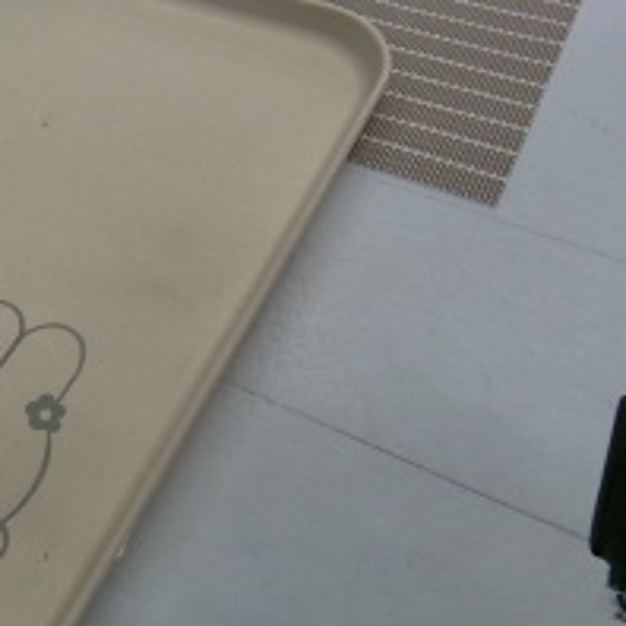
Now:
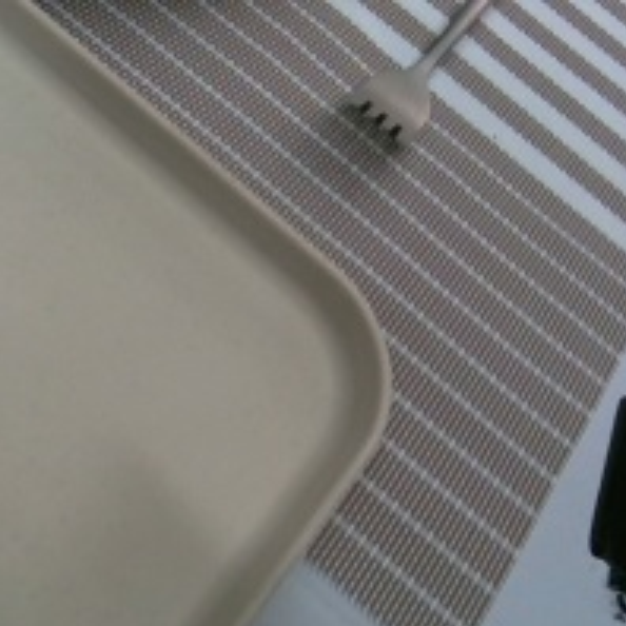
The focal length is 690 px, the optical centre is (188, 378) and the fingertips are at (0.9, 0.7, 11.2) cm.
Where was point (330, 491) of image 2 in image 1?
[352, 127]
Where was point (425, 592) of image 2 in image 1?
[462, 165]
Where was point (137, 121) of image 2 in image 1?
out of view
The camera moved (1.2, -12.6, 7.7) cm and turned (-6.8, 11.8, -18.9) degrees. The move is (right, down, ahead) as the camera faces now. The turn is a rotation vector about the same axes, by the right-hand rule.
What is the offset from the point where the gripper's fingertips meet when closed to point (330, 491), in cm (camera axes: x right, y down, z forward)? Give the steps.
Match in image 1: (352, 127)
Lens distortion: small
Corrected for the turn = (352, 127) rotated by (6.8, -11.8, 18.9) degrees = (299, 89)
Parallax in y = 89 - 491 = -402 px
Pixels from centre = 89 - 378 = -289 px
Depth = (focal length * move down - pixels from centre * move ahead) / parallax = (690 * (-12.6) - (-289) * 7.7) / (-402) = (-8694 - (-2225.3)) / (-402) = -6468.7 / (-402) = 16.1 cm
Right of the camera = (x - centre x) * depth / focal length = (330 - 188) * 16.1 / 690 = 3.3 cm
Down from the camera = (y - centre y) * depth / focal length = (491 - 378) * 16.1 / 690 = 2.6 cm
Offset = (right, down, depth) - fingertips = (3.3, 2.6, 16.1) - (0.9, 0.7, 11.2) = (2.4, 1.9, 4.9) cm
Between the fingers? no
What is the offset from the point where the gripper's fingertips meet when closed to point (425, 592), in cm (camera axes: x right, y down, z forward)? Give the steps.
Match in image 1: (462, 165)
Lens distortion: small
Corrected for the turn = (462, 165) rotated by (6.8, -11.8, 18.9) degrees = (381, 167)
Parallax in y = 167 - 592 = -425 px
Pixels from centre = 167 - 378 = -211 px
Depth = (focal length * move down - pixels from centre * move ahead) / parallax = (690 * (-12.6) - (-211) * 7.7) / (-425) = (-8694 - (-1624.7)) / (-425) = -7069.3 / (-425) = 16.6 cm
Right of the camera = (x - centre x) * depth / focal length = (425 - 188) * 16.6 / 690 = 5.7 cm
Down from the camera = (y - centre y) * depth / focal length = (592 - 378) * 16.6 / 690 = 5.1 cm
Offset = (right, down, depth) - fingertips = (5.7, 5.1, 16.6) - (0.9, 0.7, 11.2) = (4.8, 4.4, 5.4) cm
Between the fingers? no
